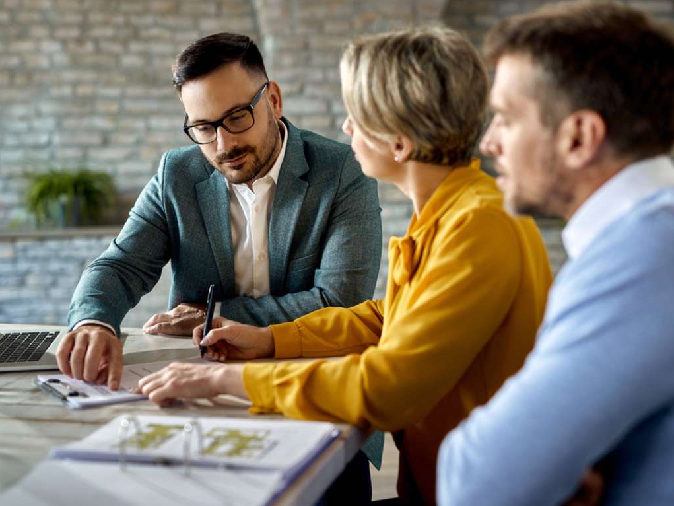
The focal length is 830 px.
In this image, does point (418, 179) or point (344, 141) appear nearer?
point (418, 179)

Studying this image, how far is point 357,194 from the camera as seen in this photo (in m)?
2.10

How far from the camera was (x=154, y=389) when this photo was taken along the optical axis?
1349mm

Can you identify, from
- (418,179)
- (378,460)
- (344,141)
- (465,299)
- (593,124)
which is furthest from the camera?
(344,141)

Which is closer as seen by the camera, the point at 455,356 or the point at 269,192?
the point at 455,356

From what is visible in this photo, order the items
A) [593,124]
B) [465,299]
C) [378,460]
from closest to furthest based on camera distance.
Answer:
1. [593,124]
2. [465,299]
3. [378,460]

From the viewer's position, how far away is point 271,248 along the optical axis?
209 centimetres

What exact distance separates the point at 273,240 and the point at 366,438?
35.1 inches

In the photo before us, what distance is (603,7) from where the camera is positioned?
3.29 ft

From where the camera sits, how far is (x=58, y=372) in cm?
159

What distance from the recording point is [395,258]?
4.71 feet

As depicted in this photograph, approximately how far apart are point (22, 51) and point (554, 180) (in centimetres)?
514

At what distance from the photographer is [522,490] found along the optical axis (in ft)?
2.88

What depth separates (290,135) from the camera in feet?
7.20

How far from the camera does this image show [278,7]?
4894 millimetres

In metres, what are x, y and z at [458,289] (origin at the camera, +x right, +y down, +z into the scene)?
(0.18, 0.05, 1.23)

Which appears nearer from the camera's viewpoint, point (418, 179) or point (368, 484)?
point (418, 179)

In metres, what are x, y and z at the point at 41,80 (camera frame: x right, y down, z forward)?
(-1.96, -1.15, 5.47)

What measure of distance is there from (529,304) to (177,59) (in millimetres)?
1172

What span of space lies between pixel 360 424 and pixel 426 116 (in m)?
0.50

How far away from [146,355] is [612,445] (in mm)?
1055

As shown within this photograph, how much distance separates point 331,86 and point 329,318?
3.49 meters

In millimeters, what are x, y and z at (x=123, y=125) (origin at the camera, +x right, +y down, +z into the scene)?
(-1427, -848, 5503)
